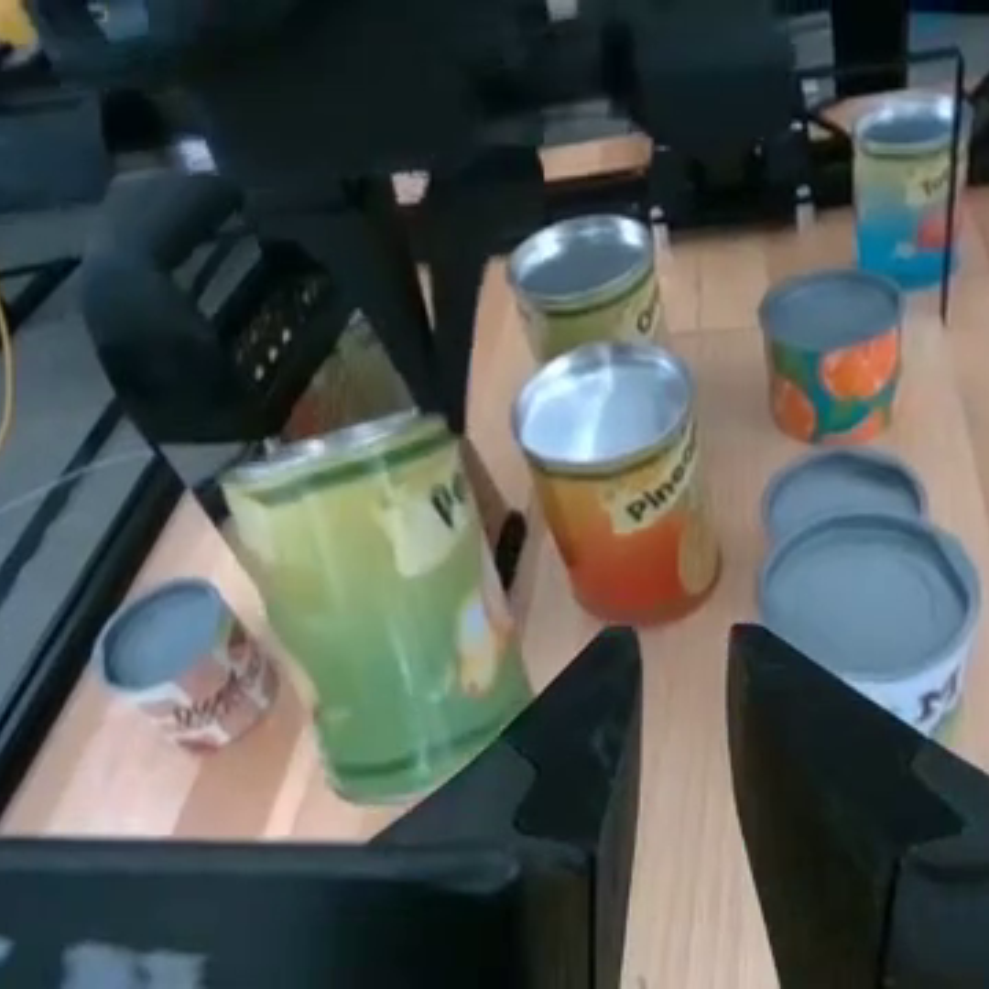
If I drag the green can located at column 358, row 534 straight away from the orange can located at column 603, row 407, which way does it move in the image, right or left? left
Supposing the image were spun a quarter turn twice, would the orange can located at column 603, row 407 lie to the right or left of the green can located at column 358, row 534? left
